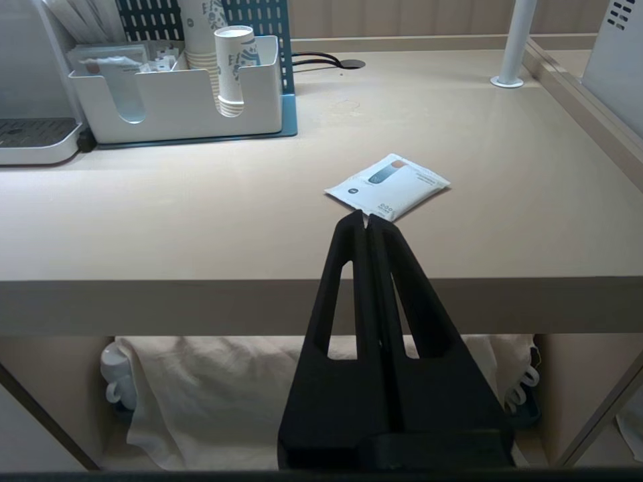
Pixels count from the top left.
nearer the camera? the table at column 167, row 220 or the point at column 460, row 40 The table at column 167, row 220.
Give the depth of the white sachet at column 388, row 185 relative to the camera. In millimeters, please. Approximately 554 millimeters.
How much distance separates the camera from the point at column 573, row 73 in millimeters? Approximately 812 millimeters.
Is the point at column 633, row 340 more than 800 millimeters from where the picture was taken? No.
How much distance lies between the table at column 167, row 220 and the white sachet at column 388, row 185, point to point in millimeters? Approximately 275 millimeters.
camera to the point at column 116, row 82 distance pls
In millimeters, please. Approximately 614 millimeters.
The point at column 3, row 429 — depth in millimeters? Approximately 675 millimeters.
